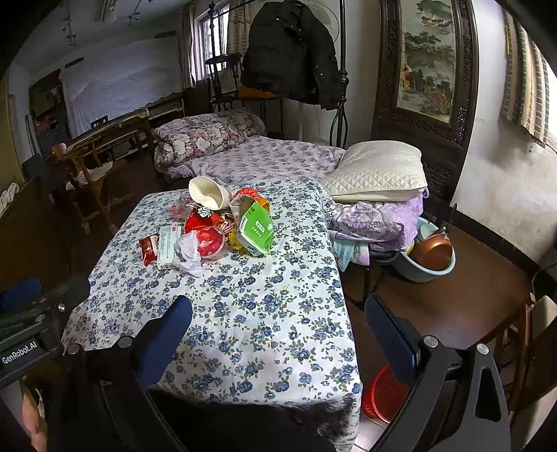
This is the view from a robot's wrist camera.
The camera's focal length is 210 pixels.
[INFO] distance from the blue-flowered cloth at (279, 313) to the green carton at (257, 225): 13.4 centimetres.
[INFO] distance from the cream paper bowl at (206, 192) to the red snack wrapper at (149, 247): 14.8 centimetres.
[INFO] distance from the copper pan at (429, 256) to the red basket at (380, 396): 59.9 centimetres.
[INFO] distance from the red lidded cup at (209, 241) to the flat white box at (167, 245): 8.4 centimetres.
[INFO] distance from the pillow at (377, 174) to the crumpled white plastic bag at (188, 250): 55.3 centimetres.
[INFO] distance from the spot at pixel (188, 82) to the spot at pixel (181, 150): 225.8 centimetres.
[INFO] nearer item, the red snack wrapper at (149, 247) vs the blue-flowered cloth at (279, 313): The blue-flowered cloth.
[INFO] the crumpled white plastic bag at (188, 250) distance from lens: 28.8 centimetres.
